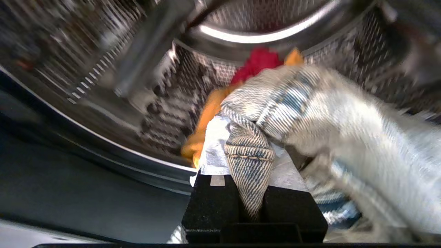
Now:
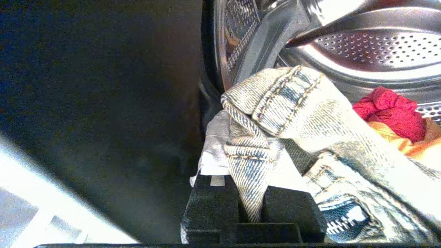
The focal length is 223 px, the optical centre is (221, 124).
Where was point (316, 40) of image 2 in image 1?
[208, 17]
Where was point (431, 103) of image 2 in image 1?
[312, 47]
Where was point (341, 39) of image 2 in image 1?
[229, 10]
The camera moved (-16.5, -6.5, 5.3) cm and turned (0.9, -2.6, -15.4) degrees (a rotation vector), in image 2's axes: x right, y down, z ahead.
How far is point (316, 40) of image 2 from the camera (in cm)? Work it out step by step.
In image 1: (208, 17)
Lens distortion: small
Without the rotation = (208, 17) rotated by (-0.9, 2.6, 15.4) degrees = (246, 23)
Shift in x = 246 - 316 = -70 px
Pixels from centre = 246 - 221 = 25 px
Depth = (focal length × move right - pixels from centre × move ahead) / shift = (223 × (-16.5) - 25 × 5.3) / (-70) = (-3679.5 - 132.5) / (-70) = -3812 / (-70) = 54.5 cm
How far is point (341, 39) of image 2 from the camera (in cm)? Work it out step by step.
In image 1: (229, 10)
Lens distortion: small
Without the rotation = (229, 10) rotated by (-0.9, 2.6, 15.4) degrees = (268, 21)
Shift in x = 268 - 341 = -73 px
Pixels from centre = 268 - 221 = 47 px
Depth = (focal length × move right - pixels from centre × move ahead) / shift = (223 × (-16.5) - 47 × 5.3) / (-73) = (-3679.5 - 249.1) / (-73) = -3928.6 / (-73) = 53.8 cm
